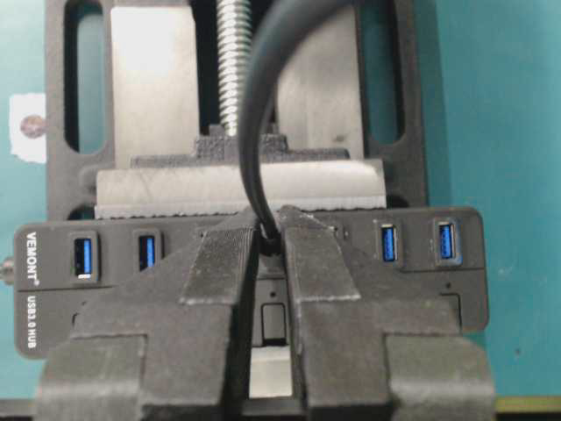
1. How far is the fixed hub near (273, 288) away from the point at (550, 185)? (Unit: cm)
I get 15.1 centimeters.
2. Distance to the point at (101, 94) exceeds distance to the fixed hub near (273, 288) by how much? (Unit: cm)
5.8 centimeters.
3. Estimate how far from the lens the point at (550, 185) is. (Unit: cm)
Maybe 26.4 centimeters.
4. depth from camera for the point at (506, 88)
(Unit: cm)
I'd say 26.6 centimeters.
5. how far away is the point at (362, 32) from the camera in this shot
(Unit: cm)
Estimated at 26.4 centimeters.
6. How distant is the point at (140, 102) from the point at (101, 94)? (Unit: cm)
Looks like 4.1 centimeters.
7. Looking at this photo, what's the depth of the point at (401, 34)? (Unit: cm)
That's 25.4 centimeters.
